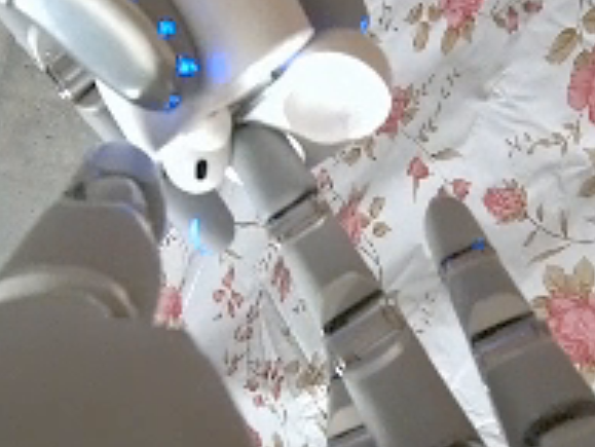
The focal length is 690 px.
Operator: Am I right that the surface at (272, 439) is closer to the camera than the surface at (217, 322), or not?
Robot: Yep.
Operator: How far away does the surface at (448, 183) sit from the point where this was shot (inches)? Digits only.
Robot: 24.5
Operator: Looking at this photo, is the surface at (559, 1) or the surface at (315, 389) farther from where the picture was taken?
Robot: surface at (315, 389)
